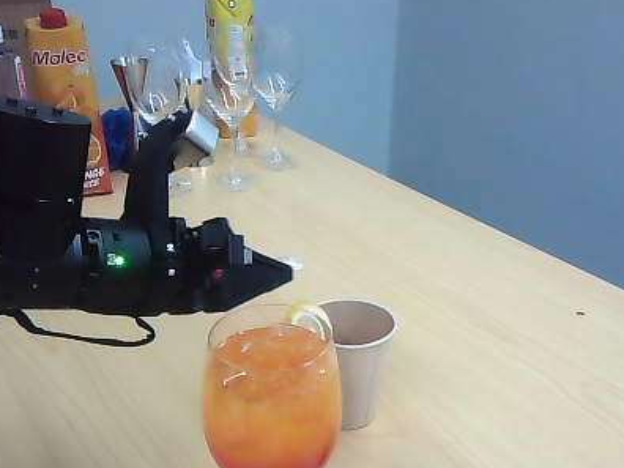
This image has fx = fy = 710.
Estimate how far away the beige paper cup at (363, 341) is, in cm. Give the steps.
Real size ≈ 9.2 cm
Edges: (355, 299), (375, 406)
Size in the image = √((375 - 355)² + (406 - 299)²) = 109 px
Depth = focal length × real size / size in the image = 710 × 9.2 / 109 = 59.9 cm
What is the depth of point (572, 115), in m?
1.839
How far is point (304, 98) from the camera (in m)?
2.159
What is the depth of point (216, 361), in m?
0.366
